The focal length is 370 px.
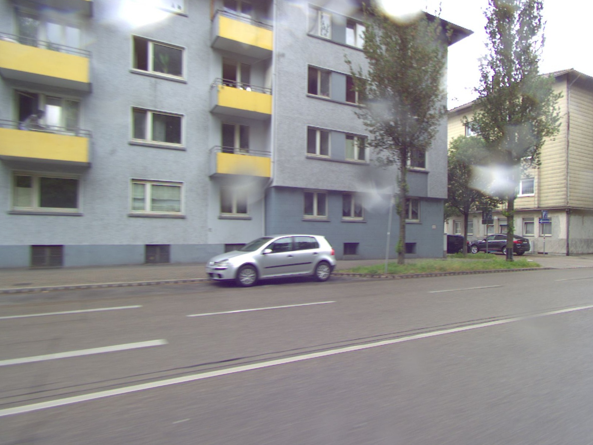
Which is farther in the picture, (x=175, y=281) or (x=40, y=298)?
(x=175, y=281)

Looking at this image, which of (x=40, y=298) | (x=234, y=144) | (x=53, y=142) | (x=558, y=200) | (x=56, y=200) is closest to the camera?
(x=40, y=298)

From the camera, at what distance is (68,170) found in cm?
1382

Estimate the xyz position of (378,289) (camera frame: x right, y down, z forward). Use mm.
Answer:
(2160, 1682, 9594)

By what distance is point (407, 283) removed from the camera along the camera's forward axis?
10837 mm

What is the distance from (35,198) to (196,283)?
23.3ft

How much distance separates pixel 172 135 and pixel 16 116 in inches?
299

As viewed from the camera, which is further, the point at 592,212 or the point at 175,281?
the point at 592,212

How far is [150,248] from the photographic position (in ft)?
49.8

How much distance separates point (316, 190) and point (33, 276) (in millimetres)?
11032

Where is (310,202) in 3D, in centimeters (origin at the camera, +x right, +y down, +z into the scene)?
(70, -92, 1764)

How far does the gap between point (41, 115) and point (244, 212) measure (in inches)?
319

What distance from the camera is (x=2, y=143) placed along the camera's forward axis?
12156 mm

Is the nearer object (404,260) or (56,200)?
(56,200)

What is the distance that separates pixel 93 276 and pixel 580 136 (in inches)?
1321

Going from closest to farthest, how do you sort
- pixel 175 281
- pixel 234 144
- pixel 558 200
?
pixel 175 281
pixel 234 144
pixel 558 200

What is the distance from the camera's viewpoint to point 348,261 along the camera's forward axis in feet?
54.6

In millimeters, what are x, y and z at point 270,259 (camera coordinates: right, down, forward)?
(-751, 1058, 10945)

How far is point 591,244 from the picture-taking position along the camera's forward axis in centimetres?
2853

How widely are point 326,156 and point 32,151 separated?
11.2 meters

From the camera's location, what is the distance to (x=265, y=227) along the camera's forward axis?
16.9 meters

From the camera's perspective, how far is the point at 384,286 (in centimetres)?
1024

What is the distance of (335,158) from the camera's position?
17.4 metres
